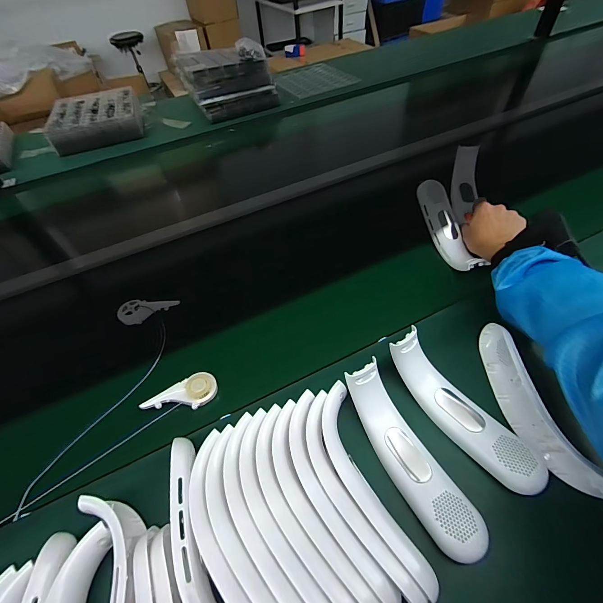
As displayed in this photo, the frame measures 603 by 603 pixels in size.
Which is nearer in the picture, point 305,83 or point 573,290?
point 573,290

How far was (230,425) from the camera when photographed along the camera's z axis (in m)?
0.349

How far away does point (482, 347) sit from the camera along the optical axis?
0.424 metres

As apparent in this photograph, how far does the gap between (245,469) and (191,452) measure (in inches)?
2.66

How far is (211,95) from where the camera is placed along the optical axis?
38.17 inches

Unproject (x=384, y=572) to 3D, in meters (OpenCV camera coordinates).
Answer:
(0.068, 0.224, 0.257)

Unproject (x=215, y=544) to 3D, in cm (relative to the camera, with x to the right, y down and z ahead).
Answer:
(-7.7, 21.7, 27.7)

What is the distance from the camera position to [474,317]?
49.7cm

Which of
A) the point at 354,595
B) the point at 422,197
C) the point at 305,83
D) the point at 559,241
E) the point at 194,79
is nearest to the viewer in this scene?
the point at 354,595

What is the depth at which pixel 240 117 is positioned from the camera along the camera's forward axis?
1.006 meters

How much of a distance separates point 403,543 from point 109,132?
1.172 metres

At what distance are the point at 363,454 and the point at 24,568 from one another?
34.2cm

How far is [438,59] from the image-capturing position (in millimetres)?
1581

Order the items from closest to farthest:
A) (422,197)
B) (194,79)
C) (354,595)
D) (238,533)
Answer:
(354,595), (238,533), (422,197), (194,79)

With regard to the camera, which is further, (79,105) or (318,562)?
(79,105)

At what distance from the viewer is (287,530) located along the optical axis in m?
0.278

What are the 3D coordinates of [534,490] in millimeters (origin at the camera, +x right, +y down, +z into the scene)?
(232, 188, 309)

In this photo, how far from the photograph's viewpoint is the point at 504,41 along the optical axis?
1.373 m

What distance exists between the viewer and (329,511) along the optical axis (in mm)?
284

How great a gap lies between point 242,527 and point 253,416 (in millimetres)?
103

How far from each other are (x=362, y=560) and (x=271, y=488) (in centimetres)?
9.8

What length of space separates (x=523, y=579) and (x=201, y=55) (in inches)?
55.70

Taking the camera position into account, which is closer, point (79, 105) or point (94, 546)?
point (94, 546)
